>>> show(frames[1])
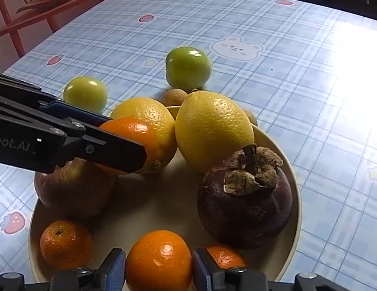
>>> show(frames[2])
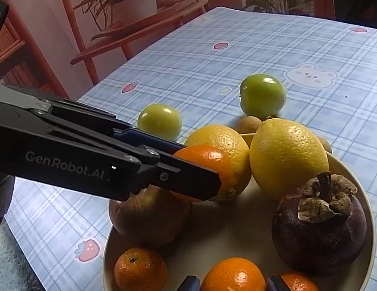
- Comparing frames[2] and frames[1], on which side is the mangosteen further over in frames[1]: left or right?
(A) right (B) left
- B
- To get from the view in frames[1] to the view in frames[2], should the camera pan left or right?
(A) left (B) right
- A
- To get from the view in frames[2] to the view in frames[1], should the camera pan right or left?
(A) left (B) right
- B
